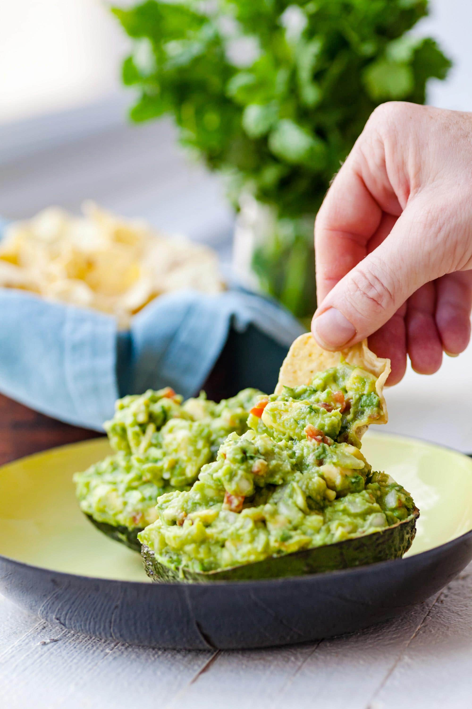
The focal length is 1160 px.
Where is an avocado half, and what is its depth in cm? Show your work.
Location: (300, 561)
Edges: (151, 578), (412, 539)
Span in the image = sqrt((412 - 151)^2 + (578 - 539)^2) = 264 px
Real span: about 9.7 cm
Distance = focal length * real span / span in the image = 1160 * 9.7 / 264 = 42.6 cm
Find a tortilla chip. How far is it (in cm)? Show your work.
Location: (325, 359)
Edges: (285, 358), (385, 379)
Span in the image = sqrt((385 - 285)^2 + (379 - 358)^2) = 102 px
Real span: about 4.6 cm
Distance = focal length * real span / span in the image = 1160 * 4.6 / 102 = 52.3 cm
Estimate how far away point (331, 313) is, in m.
0.500
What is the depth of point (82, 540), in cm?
55.3
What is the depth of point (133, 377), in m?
0.730
